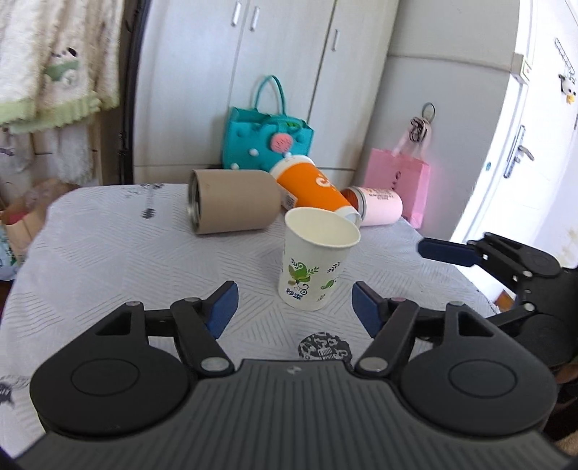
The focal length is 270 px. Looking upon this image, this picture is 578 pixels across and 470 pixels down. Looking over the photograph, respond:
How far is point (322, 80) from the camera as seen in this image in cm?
100.6

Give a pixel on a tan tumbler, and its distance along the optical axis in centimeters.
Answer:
(235,202), 29.3 centimeters

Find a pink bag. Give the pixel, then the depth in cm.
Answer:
[397,180], 100.6 cm

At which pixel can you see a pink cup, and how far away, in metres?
(379,204), 0.403 metres

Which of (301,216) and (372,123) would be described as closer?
(301,216)

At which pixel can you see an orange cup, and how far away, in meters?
(312, 188), 0.355 meters

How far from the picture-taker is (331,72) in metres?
1.00

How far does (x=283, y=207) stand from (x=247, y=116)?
59.5 cm

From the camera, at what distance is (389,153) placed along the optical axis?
41.33 inches

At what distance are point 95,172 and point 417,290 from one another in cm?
114.6

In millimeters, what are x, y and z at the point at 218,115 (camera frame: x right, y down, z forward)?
(-270, -392, 915)

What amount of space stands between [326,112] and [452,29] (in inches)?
26.93

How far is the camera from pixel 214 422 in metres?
0.04

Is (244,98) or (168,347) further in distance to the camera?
(244,98)

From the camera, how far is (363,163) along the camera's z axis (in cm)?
129.2

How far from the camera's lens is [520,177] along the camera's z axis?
0.78 metres

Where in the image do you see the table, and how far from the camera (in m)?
(108, 253), 0.240 m

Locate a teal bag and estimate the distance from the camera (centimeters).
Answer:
[265,139], 83.5 centimeters

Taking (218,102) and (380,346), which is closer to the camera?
(380,346)

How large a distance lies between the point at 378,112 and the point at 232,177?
1.13 metres

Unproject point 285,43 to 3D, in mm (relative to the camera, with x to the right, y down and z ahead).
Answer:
(-23, -676, 857)

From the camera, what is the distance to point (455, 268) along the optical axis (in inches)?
14.86

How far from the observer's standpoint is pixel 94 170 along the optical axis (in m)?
0.86
